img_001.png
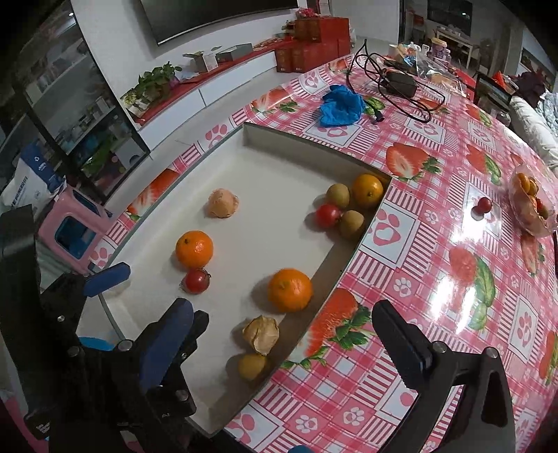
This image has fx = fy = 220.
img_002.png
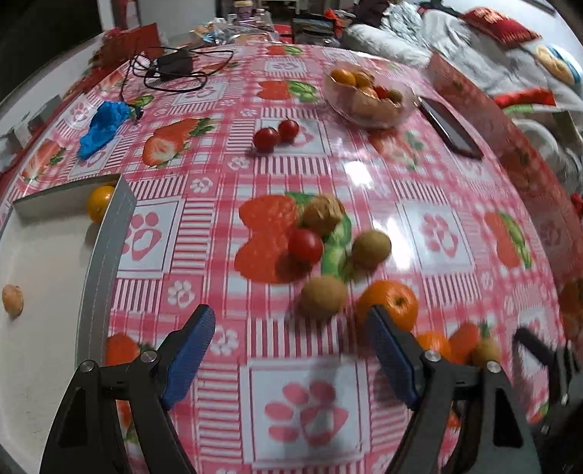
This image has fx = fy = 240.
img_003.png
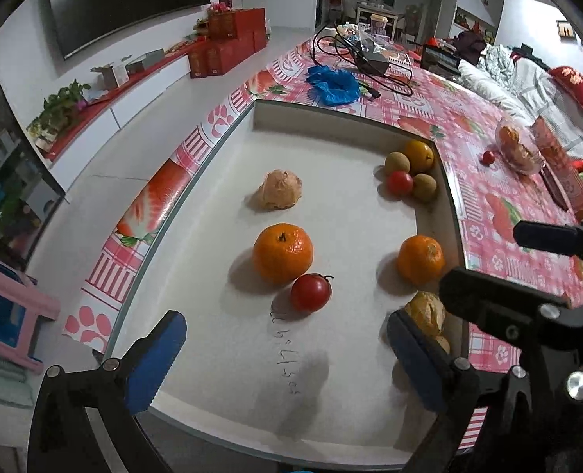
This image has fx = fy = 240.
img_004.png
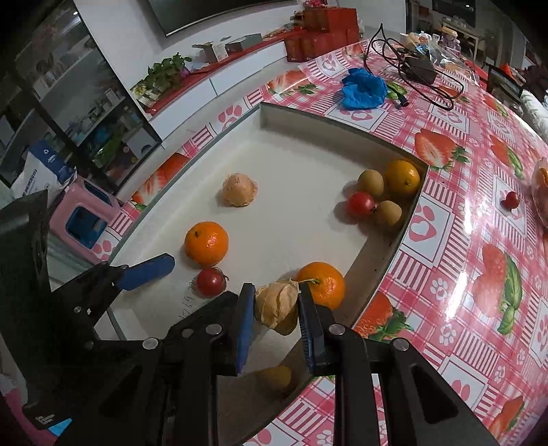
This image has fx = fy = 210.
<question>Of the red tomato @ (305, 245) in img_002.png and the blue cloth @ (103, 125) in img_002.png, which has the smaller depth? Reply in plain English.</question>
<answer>Of the red tomato @ (305, 245) in img_002.png and the blue cloth @ (103, 125) in img_002.png, the lower depth value goes to the red tomato.</answer>
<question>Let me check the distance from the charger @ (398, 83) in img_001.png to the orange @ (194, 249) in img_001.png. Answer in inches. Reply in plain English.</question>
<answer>In the real scene, the charger @ (398, 83) in img_001.png and the orange @ (194, 249) in img_001.png are separated by 18.6 in, point to point.</answer>
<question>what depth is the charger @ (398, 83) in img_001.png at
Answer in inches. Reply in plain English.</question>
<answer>Seen from the camera, the charger @ (398, 83) in img_001.png lies at a depth of 12.1 in.</answer>
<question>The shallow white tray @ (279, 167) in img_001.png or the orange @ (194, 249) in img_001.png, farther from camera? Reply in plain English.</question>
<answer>For the shallow white tray @ (279, 167) in img_001.png versus the orange @ (194, 249) in img_001.png, the deeper object is the shallow white tray.</answer>
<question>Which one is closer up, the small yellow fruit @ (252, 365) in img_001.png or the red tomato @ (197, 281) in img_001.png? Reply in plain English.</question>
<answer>Comparing the small yellow fruit @ (252, 365) in img_001.png with the red tomato @ (197, 281) in img_001.png, the nearer to the camera is the small yellow fruit.</answer>
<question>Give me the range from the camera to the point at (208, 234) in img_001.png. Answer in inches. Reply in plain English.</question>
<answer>Seen from the camera, the point at (208, 234) in img_001.png lies at a depth of 8.8 in.</answer>
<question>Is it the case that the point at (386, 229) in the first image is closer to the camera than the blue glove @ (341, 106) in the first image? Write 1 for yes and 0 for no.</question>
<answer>1</answer>
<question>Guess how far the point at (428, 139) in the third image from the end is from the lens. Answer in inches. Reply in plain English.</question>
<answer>By my estimate, the point at (428, 139) in the third image from the end is 10.3 in from the camera.</answer>
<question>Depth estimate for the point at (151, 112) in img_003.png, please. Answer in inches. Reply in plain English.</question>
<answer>The point at (151, 112) in img_003.png is at a depth of 51.1 in.</answer>
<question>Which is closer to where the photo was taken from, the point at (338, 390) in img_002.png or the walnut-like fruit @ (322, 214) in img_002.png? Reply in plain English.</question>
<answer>When the point at (338, 390) in img_002.png and the walnut-like fruit @ (322, 214) in img_002.png are compared by distance to the camera, the closer is the point at (338, 390) in img_002.png.</answer>
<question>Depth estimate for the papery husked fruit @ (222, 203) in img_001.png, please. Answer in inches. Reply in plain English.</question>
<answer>Measured from the camera, the papery husked fruit @ (222, 203) in img_001.png is 8.4 in away.</answer>
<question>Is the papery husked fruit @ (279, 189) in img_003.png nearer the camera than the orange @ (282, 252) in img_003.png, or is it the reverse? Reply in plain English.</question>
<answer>Between the papery husked fruit @ (279, 189) in img_003.png and the orange @ (282, 252) in img_003.png, the lens is nearest to the orange.</answer>
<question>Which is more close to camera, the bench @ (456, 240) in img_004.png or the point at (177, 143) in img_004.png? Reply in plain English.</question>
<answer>Of the bench @ (456, 240) in img_004.png and the point at (177, 143) in img_004.png, the one in front from the camera's view is the bench @ (456, 240) in img_004.png.</answer>
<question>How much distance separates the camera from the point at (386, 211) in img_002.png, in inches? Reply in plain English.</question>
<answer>The range from the camera to the point at (386, 211) in img_002.png is 7.3 in.</answer>
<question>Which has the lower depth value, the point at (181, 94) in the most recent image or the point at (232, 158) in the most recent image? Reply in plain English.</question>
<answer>Of the point at (181, 94) in the most recent image and the point at (232, 158) in the most recent image, the camera is closer to the point at (232, 158) in the most recent image.</answer>
